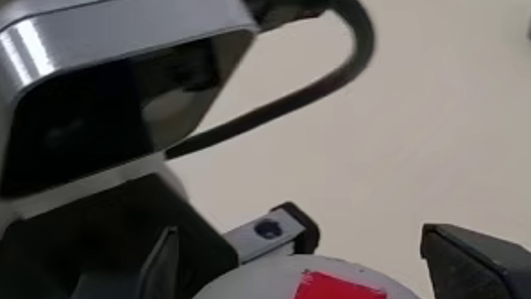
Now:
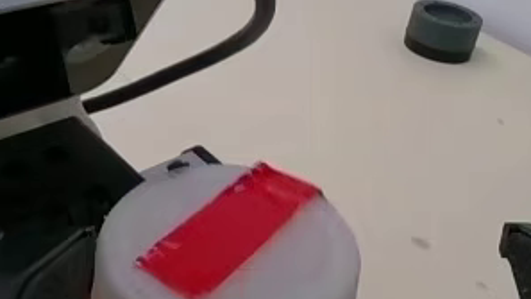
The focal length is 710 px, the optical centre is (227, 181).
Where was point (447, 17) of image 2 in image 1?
out of view
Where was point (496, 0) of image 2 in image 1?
out of view
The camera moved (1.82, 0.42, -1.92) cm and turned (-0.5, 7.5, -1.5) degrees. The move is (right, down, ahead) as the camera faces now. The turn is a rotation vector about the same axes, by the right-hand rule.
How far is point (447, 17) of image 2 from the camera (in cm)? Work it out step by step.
Match in image 1: out of view, so can't triangulate
Depth ≈ 67.0 cm
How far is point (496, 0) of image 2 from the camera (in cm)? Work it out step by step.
Match in image 1: out of view, so can't triangulate
Depth ≈ 71.8 cm
